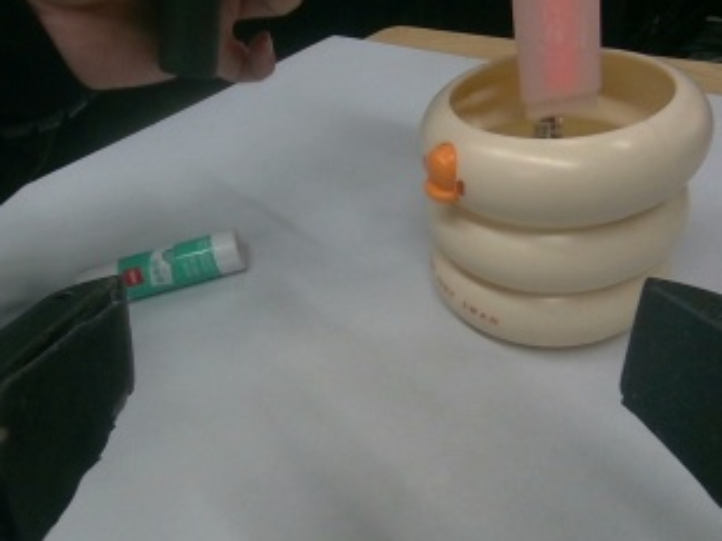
sensor-to-pink barrel at pixel [558, 41] distance - 182 mm
line length the spot at [638, 189] to the pink barrel at pixel [558, 41] - 58 mm
3D distance between the spot at [626, 448] and the spot at [391, 448] - 85 mm
the spot at [706, 408]/the spot at [12, 250] closer to camera - the spot at [706, 408]
